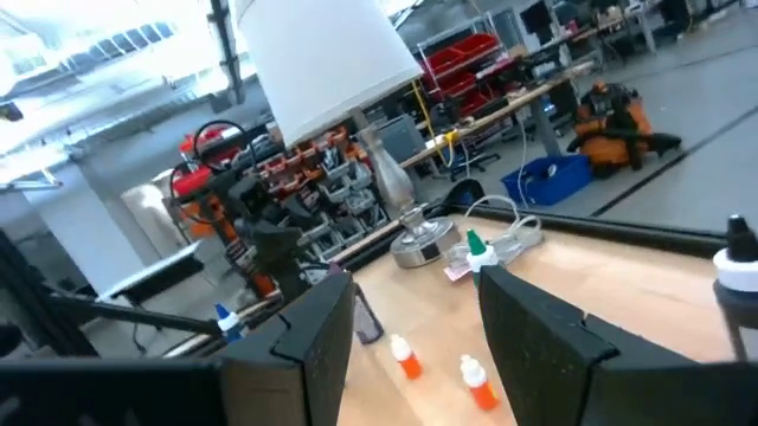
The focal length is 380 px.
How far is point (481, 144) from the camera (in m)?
4.351
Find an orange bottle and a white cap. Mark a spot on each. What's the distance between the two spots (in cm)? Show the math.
Orange bottle: pixel (404, 354), depth ≈ 38.8 cm
White cap: pixel (475, 374), depth ≈ 31.2 cm
Difference in the image plane ≈ 5.5 cm
Depth difference = 38.8 - 31.2 = 7.6 cm
Straight-line distance = √(difference in the image plane² + depth difference²) = √(5.5² + 7.6²) = 9.4 cm
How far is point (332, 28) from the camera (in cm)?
55.2
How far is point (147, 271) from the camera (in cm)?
427.8
